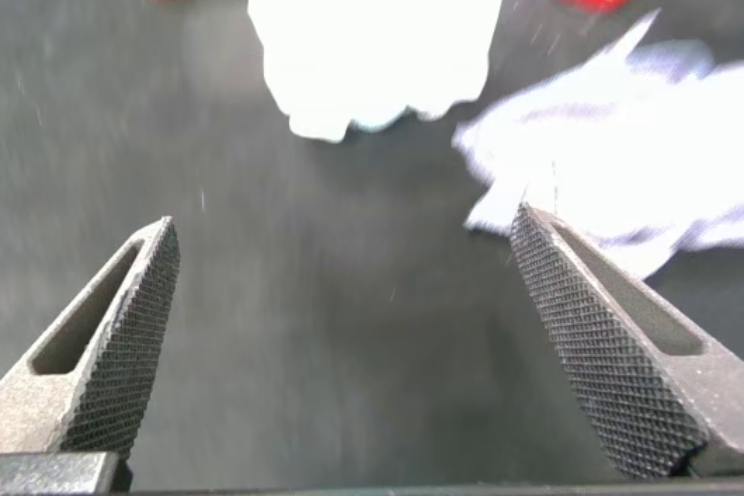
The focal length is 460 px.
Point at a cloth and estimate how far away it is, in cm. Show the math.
Position in the image: (362, 65)
Endpoints: (264, 66), (487, 66)
Apparent span = 487 − 264 = 223 px
True span ≈ 12.1 cm
Distance = focal length × true span / apparent span = 460 × 12.1 / 223 = 25.0 cm
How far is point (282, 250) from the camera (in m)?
0.271
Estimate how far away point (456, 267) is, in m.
0.257
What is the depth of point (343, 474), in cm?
22.4
